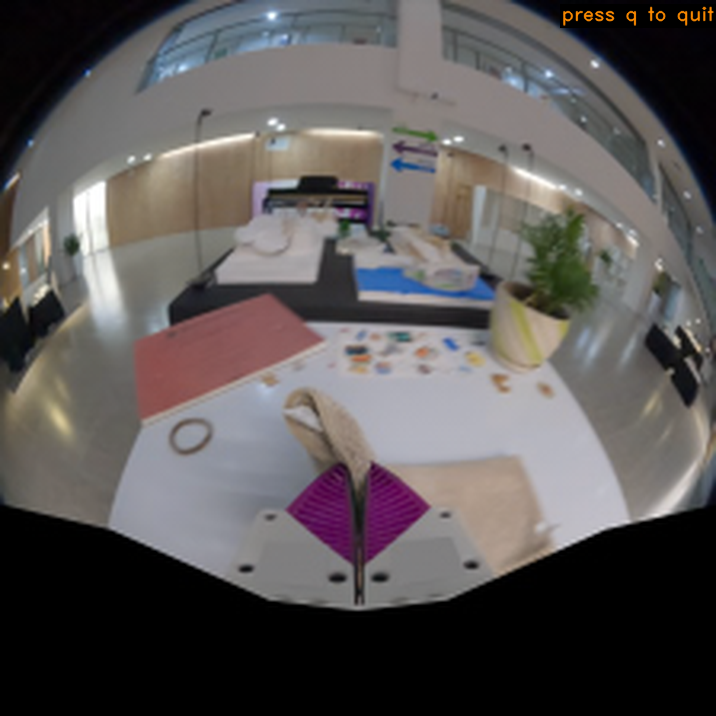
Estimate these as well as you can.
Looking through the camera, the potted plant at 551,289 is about 42.3 cm away.
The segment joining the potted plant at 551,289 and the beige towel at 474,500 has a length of 39.9 cm.
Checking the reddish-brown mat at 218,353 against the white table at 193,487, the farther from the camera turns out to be the reddish-brown mat.
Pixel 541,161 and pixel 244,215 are 642.9 cm apart.
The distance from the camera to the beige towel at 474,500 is 28.2 cm.
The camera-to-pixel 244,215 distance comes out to 478.8 cm.
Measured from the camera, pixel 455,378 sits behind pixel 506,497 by 21.7 cm.
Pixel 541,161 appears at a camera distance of 375.2 cm.
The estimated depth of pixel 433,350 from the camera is 56.3 cm.
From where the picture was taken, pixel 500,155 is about 388.0 cm away.
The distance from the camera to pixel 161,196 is 406.5 cm.
